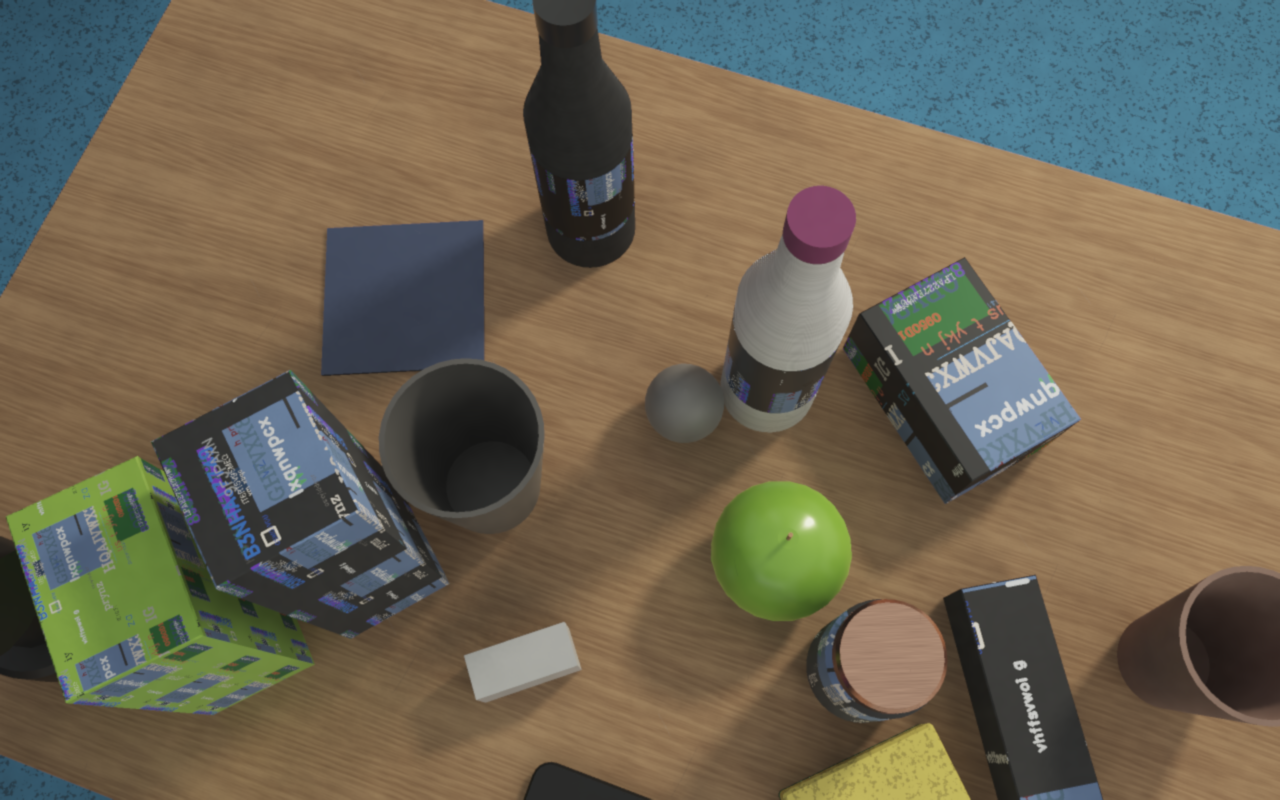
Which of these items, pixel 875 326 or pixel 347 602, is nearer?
pixel 347 602

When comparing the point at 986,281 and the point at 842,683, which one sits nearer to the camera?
the point at 842,683

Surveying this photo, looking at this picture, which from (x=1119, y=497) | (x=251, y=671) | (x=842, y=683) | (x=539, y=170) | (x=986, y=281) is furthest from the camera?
(x=986, y=281)

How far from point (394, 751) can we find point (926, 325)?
1.302 ft

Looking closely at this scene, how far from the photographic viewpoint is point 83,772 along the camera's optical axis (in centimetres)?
61.8

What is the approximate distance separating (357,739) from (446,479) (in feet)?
0.523

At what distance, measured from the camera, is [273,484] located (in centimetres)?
45.4

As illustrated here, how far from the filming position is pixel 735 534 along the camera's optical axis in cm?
59.2

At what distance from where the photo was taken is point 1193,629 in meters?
0.630

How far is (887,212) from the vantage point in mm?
723

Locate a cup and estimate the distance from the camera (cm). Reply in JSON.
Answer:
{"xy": [465, 444], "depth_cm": 66.4}

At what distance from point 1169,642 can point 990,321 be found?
0.659 ft

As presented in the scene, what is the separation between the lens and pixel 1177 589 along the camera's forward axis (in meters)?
0.643

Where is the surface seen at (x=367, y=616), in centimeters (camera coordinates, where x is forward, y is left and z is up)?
(61.3, 15.5, -12.4)

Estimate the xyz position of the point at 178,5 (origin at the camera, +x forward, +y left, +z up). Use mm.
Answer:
(781, 336, 287)

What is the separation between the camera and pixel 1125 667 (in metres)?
0.618

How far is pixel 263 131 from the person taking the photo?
0.748 m

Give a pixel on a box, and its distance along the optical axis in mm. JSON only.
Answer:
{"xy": [297, 511], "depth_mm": 450}

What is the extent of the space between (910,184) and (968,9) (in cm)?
130.4
